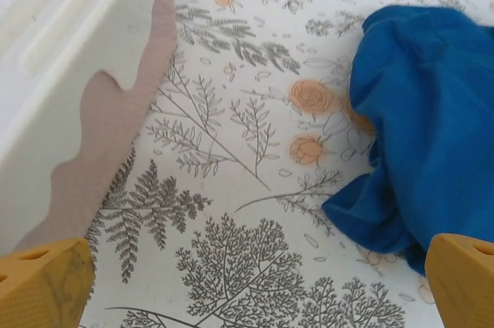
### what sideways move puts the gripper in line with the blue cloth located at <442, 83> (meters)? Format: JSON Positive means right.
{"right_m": 0.091}

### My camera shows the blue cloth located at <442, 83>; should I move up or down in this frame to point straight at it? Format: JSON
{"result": "up"}

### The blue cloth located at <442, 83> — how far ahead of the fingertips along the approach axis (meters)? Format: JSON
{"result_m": 0.093}

